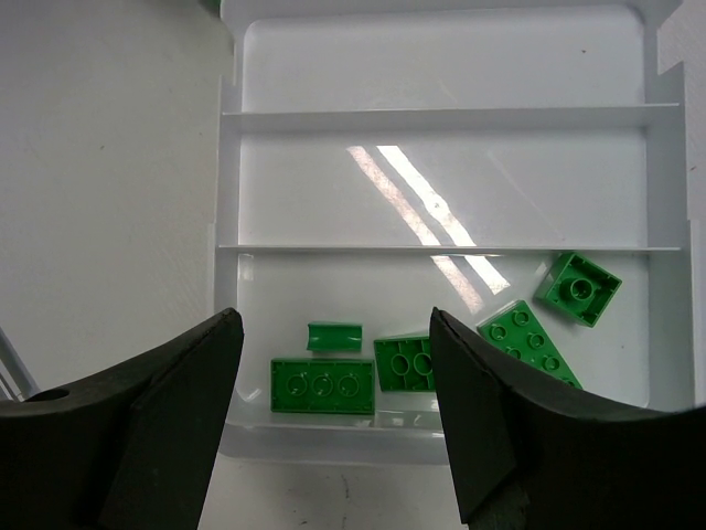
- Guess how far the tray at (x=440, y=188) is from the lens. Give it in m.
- 0.28m
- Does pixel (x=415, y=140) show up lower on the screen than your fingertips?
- no
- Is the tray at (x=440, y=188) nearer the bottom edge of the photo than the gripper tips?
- no
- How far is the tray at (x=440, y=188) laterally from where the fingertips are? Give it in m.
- 0.06m to the right
